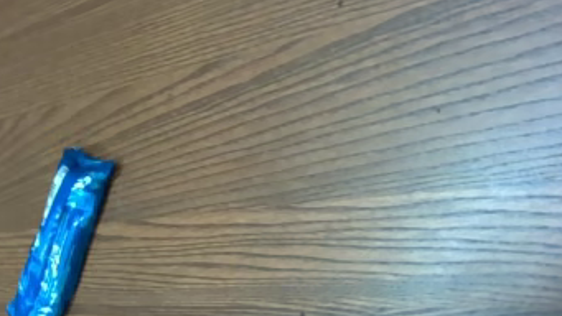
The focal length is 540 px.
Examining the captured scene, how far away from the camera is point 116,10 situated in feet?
1.59

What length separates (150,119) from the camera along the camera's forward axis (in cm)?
45.4

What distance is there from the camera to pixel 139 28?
471 millimetres

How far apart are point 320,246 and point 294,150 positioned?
7.1 cm

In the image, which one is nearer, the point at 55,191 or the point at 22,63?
the point at 55,191

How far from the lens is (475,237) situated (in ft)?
1.09

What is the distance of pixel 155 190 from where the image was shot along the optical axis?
443 mm

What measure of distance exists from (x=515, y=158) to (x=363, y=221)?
98 mm

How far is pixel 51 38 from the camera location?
52.1 centimetres

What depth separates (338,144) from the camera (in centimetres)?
37.9

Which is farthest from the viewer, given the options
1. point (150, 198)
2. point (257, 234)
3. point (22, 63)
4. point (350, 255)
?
point (22, 63)

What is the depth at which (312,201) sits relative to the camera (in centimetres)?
38.1

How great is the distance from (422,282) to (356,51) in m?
0.16

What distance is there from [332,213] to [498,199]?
104 millimetres

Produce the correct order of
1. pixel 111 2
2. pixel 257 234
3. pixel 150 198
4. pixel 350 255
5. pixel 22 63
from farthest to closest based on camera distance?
pixel 22 63
pixel 111 2
pixel 150 198
pixel 257 234
pixel 350 255

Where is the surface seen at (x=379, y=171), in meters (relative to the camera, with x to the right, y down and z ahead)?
(0.064, 0.010, 0.363)

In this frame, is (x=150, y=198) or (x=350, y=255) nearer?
(x=350, y=255)

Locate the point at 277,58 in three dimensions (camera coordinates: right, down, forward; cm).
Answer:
(-0.4, -7.3, 40.7)

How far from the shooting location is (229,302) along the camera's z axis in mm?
400

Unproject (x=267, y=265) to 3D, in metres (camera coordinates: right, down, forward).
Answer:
(-0.010, 0.080, 0.390)

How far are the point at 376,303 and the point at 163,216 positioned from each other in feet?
0.61

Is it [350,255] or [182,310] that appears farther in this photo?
[182,310]

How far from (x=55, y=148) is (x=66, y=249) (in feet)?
0.36
